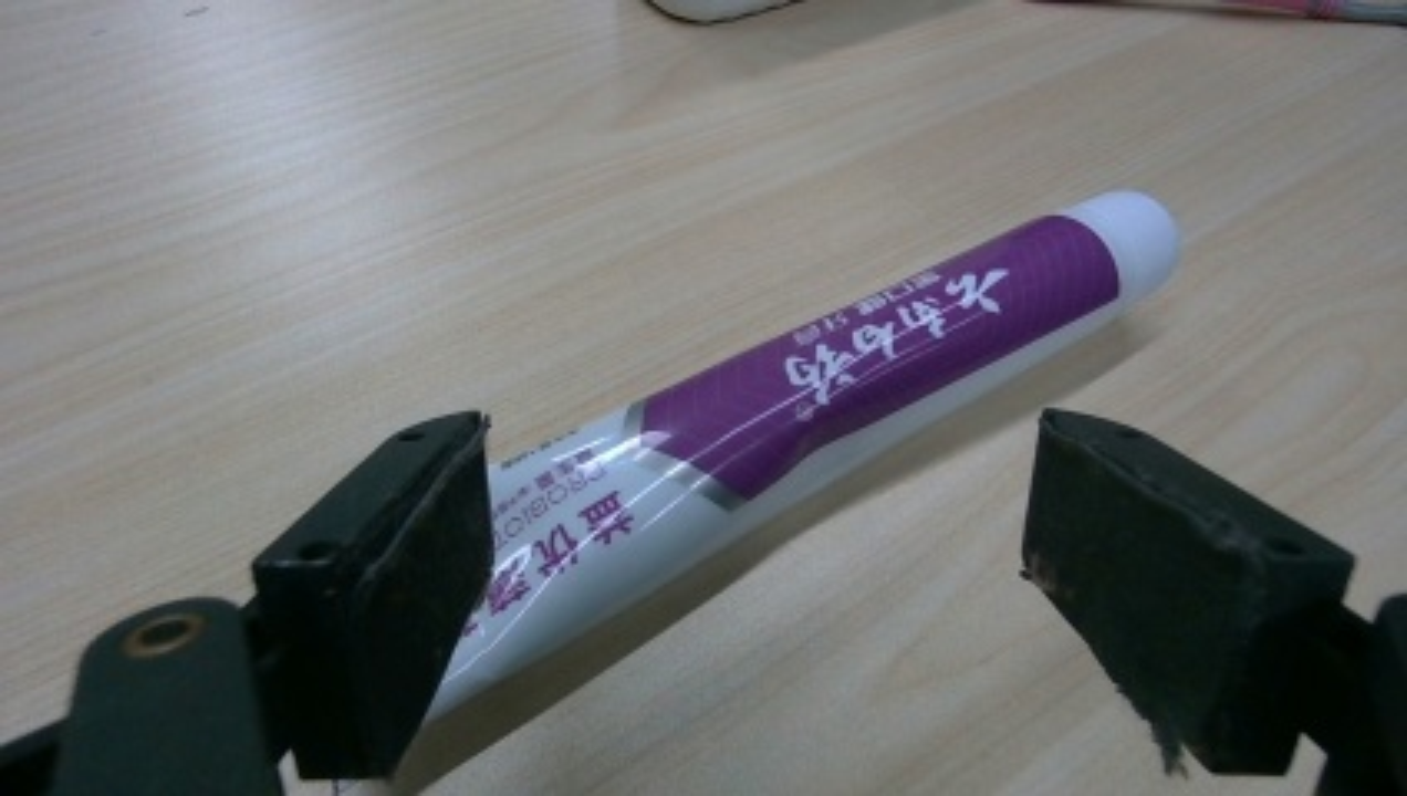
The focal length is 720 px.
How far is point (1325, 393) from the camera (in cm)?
17.3
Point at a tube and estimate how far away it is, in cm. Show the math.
Location: (638, 492)
Endpoints: (738, 360), (814, 489)
Apparent size = √((814 - 738)² + (489 - 360)²) = 150 px
Physical size ≈ 2.9 cm
Depth = focal length × physical size / apparent size = 720 × 2.9 / 150 = 13.9 cm
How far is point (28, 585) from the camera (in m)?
0.132
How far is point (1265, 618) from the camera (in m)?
0.060
